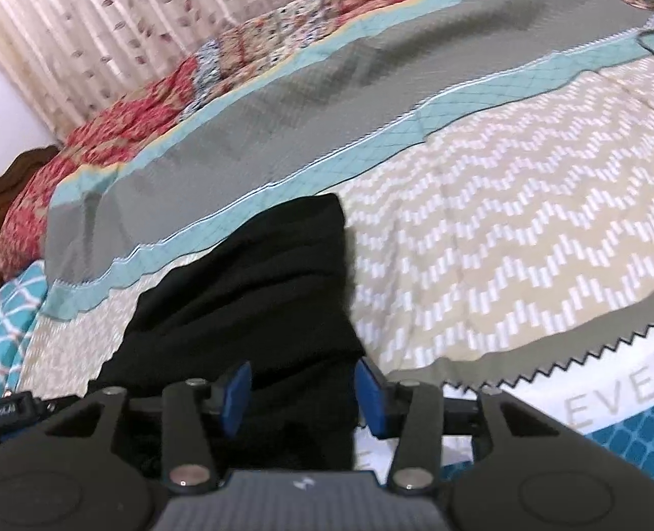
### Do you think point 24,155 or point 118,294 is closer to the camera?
Point 118,294.

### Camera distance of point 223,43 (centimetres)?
~89.8 cm.

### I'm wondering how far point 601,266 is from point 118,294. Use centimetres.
~58.7 cm.

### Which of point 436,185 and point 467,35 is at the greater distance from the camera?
Point 467,35.

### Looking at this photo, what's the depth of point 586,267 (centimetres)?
~16.2 cm.

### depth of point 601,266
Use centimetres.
~15.6 cm.

